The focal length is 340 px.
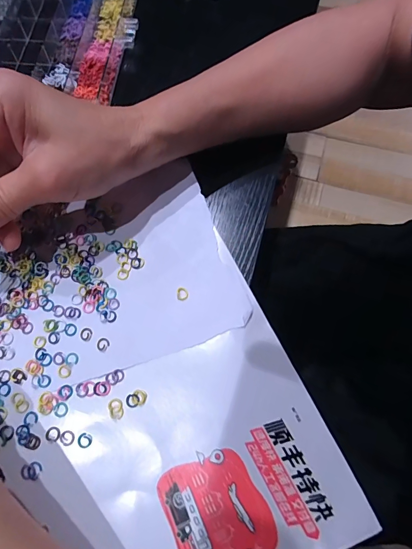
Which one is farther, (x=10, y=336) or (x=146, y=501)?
(x=10, y=336)

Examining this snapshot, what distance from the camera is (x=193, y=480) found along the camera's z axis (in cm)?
20.4

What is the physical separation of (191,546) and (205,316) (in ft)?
0.405

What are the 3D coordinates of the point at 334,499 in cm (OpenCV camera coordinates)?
(6.7, 12.1, 20.6)

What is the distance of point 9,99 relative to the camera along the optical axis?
0.511ft

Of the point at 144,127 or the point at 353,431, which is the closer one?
the point at 144,127

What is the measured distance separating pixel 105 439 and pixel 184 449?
47 millimetres

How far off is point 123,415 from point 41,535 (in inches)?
2.66

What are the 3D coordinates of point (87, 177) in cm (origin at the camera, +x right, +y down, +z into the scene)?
(-6.9, -5.6, 18.3)

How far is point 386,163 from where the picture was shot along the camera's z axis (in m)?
1.150

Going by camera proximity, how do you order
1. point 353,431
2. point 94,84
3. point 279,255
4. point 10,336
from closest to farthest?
point 10,336
point 94,84
point 353,431
point 279,255

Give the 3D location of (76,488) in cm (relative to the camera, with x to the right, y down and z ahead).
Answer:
(-7.7, 12.3, 19.9)

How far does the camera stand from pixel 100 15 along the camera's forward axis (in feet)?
1.054

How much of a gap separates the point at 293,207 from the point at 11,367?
1047mm

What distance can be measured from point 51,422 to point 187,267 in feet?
0.430

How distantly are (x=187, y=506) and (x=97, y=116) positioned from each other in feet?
0.742

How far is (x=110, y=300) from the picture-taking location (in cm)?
23.1

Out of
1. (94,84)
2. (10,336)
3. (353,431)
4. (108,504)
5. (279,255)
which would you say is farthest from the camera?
(279,255)

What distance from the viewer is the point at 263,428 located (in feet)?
0.699

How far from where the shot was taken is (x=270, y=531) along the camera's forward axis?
0.652 ft

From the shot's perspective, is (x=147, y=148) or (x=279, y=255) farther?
(x=279, y=255)

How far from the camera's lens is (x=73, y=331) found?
0.735ft

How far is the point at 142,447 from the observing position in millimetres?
207
